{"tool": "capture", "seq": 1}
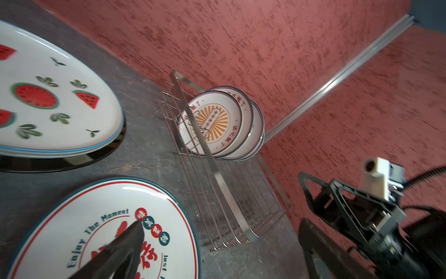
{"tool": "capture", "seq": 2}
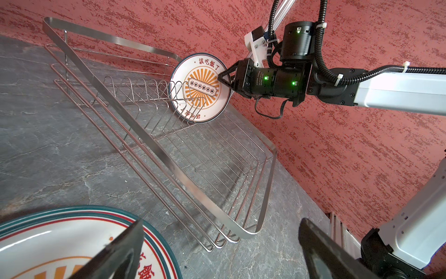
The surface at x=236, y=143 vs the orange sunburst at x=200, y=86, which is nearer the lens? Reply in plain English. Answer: That's the orange sunburst at x=200, y=86.
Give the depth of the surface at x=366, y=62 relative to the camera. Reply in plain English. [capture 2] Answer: The surface at x=366, y=62 sits about 57.3 centimetres away.
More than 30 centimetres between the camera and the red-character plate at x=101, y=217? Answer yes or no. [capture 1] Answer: no
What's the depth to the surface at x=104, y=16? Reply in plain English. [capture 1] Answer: I'd estimate 41.1 centimetres.
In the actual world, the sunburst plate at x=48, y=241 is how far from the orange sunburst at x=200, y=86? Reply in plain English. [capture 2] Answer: roughly 38.9 centimetres
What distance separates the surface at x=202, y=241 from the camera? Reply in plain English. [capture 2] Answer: Approximately 25.3 centimetres.
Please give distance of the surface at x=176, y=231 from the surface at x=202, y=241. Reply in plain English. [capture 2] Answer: Around 4.7 centimetres, point to point.
